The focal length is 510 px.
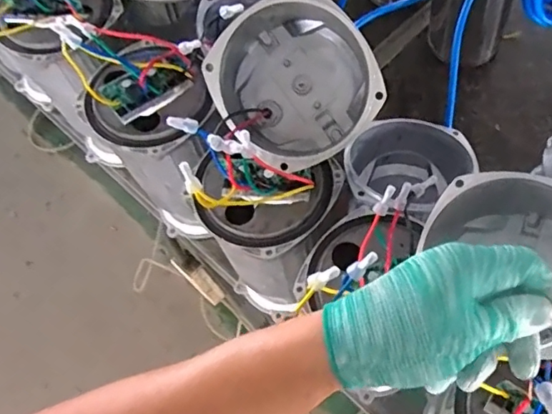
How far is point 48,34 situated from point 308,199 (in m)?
0.34

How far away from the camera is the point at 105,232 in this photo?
2.00 metres

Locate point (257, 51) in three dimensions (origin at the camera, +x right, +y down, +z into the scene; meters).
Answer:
(-0.013, -0.145, 0.499)

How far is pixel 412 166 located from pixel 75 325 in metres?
1.86

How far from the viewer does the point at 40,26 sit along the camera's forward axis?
59.1 cm

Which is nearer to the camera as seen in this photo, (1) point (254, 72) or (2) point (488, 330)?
(2) point (488, 330)

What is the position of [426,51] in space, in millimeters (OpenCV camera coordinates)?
(260, -263, 850)

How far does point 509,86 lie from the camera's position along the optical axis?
795 millimetres

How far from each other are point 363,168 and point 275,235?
15.5 cm

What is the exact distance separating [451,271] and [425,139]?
0.30 meters

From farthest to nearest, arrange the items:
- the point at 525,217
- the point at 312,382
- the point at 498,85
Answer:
the point at 498,85, the point at 525,217, the point at 312,382

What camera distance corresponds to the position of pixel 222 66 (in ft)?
1.46

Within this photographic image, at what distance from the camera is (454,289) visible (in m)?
0.28

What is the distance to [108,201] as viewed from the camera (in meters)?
1.96

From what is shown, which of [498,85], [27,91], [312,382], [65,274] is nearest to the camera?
[312,382]

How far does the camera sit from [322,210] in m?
0.48

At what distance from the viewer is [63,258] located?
200.6 cm

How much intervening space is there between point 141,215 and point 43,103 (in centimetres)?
84.3

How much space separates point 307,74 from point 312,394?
30.4cm

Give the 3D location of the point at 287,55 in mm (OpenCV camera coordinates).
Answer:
(15, -142, 494)

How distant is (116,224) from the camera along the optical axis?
199.6cm

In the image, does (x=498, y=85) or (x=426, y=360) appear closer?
(x=426, y=360)

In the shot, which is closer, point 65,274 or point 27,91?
point 27,91
